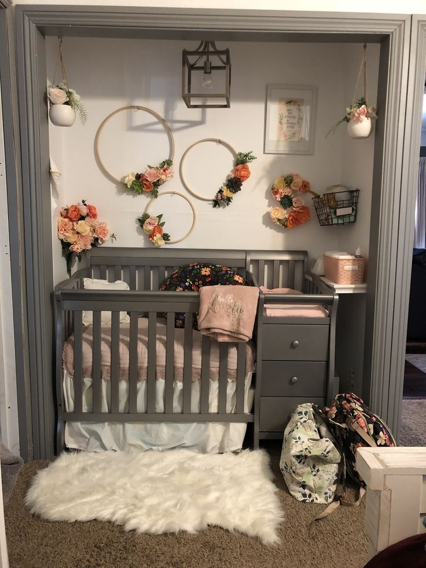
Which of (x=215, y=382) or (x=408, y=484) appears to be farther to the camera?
(x=215, y=382)

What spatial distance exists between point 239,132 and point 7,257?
1.66 meters

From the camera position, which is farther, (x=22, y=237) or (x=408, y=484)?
(x=22, y=237)

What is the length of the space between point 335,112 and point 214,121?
0.77 m

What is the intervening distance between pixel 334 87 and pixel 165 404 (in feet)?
7.23

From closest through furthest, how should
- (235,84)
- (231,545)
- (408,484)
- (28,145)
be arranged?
(408,484), (231,545), (28,145), (235,84)

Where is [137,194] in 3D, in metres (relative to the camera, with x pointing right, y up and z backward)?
(-0.48, 0.57, -3.17)

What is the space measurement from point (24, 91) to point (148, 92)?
42.1 inches

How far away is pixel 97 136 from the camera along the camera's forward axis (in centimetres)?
310

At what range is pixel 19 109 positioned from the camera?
2.18 m

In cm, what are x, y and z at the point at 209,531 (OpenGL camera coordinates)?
(-1, -96, -192)

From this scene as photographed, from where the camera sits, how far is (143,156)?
3150mm

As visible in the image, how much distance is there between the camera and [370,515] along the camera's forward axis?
111 centimetres

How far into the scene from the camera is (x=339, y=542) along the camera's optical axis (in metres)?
1.87

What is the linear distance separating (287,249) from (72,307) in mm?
1515

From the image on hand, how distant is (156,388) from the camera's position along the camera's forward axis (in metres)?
2.48

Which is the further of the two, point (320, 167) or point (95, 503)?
point (320, 167)

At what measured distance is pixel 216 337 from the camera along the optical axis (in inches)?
93.0

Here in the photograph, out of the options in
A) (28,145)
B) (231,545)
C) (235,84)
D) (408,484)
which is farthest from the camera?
(235,84)

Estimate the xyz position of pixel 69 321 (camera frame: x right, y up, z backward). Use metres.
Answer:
(-0.78, -0.20, -2.68)

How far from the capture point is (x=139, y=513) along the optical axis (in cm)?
197

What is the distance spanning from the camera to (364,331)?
2.47 m

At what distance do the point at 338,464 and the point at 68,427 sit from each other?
131cm
